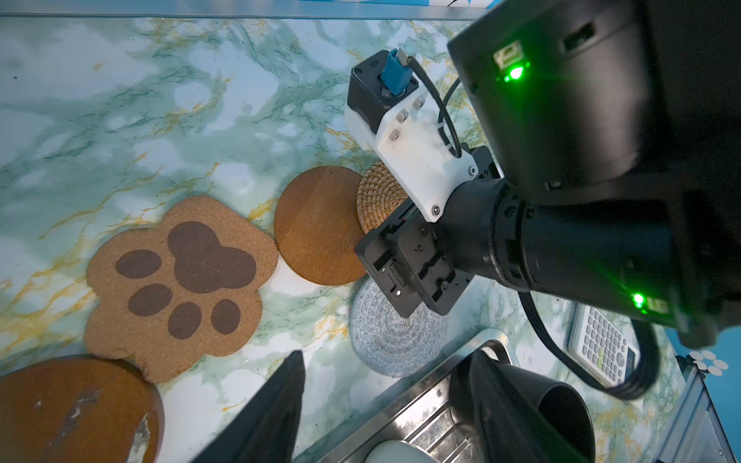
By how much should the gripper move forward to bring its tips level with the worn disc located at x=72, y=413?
3.2 cm more.

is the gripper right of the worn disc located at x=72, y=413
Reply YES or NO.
YES

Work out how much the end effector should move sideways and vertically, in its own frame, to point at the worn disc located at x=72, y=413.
Move 19.5 cm to the left and 8.9 cm down.

